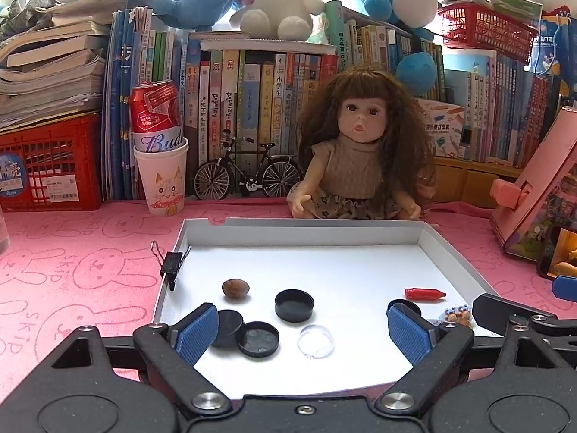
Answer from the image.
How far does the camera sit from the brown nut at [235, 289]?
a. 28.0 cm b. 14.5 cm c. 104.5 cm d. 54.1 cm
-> a
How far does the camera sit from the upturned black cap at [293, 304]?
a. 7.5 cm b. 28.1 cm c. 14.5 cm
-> b
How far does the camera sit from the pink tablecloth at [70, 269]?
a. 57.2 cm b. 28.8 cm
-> b
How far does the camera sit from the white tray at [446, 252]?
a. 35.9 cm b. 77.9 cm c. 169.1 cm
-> a
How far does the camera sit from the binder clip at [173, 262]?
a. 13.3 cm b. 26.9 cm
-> b
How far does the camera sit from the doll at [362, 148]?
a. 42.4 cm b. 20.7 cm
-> a
